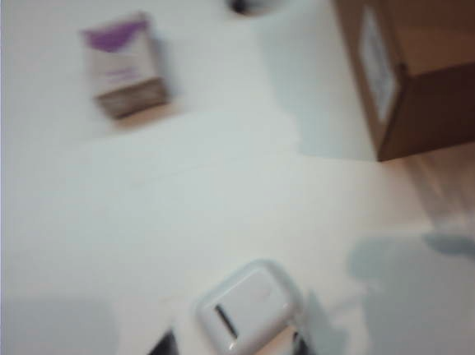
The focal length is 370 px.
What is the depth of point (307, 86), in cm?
30.6
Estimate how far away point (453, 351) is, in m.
0.22
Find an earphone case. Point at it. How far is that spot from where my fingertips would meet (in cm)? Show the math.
Where the fingertips would meet: at (233, 347), depth ≈ 9.5 cm
Earphone case: at (246, 310), depth ≈ 22.2 cm
Ahead = object depth - fingertip depth = 22.2 - 9.5 = 12.7 cm
Right of the fingertips ≈ -0.5 cm
Down from the fingertips ≈ 2.9 cm
Distance = sqrt(ahead^2 + right^2 + down^2) = sqrt(12.7^2 + (-0.5)^2 + 2.9^2) = 13.0 cm
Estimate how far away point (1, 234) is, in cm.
29.3
